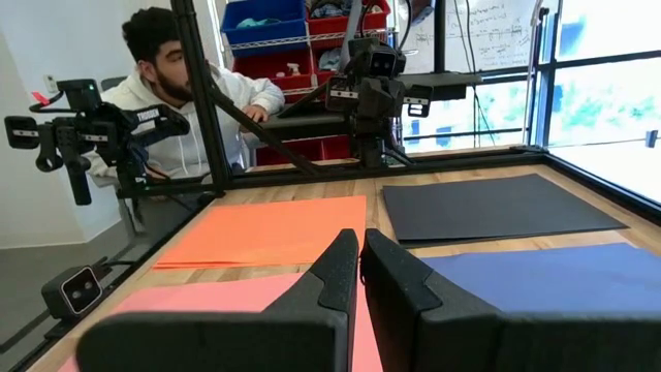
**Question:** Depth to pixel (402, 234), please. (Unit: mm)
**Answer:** approx. 492 mm

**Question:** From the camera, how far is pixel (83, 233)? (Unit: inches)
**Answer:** approx. 122.0 in

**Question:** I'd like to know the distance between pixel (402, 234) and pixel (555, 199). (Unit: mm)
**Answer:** approx. 273 mm

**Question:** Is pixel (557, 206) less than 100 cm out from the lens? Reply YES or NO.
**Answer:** YES

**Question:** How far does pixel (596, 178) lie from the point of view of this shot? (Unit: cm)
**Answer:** approx. 57.4 cm

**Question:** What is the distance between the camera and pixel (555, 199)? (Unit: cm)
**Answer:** approx. 54.5 cm

